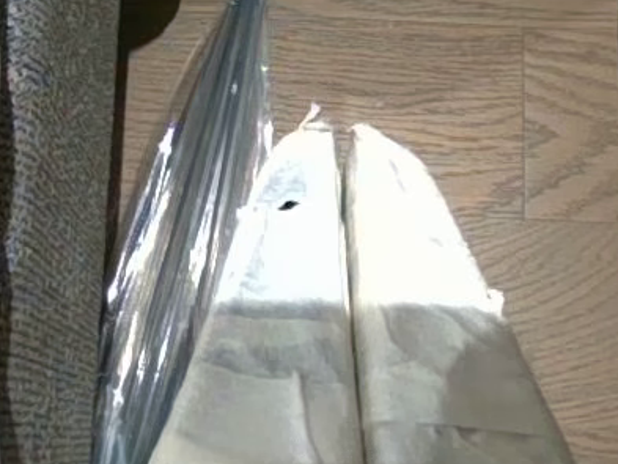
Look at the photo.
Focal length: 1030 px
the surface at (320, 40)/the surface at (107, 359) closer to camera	the surface at (107, 359)
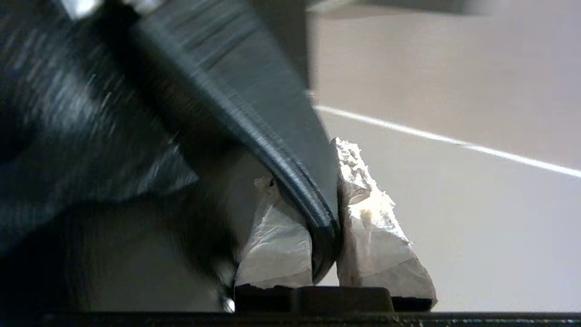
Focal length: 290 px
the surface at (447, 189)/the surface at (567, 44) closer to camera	the surface at (567, 44)
